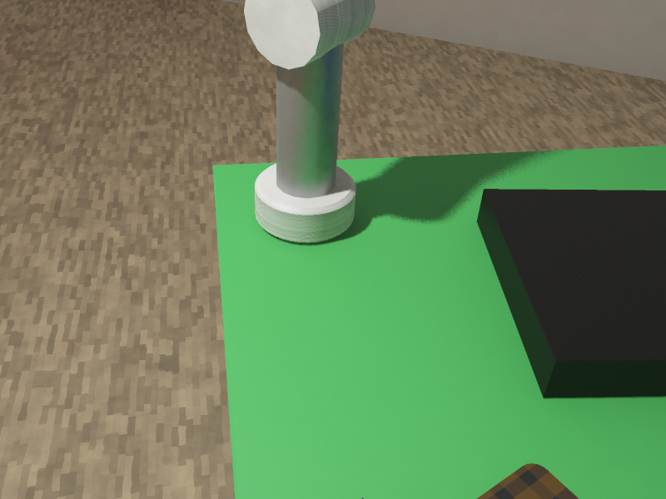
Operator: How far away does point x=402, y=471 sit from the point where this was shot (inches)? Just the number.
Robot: 16.3
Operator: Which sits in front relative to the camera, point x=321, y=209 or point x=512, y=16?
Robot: point x=321, y=209
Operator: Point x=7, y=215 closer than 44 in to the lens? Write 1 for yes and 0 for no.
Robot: 0
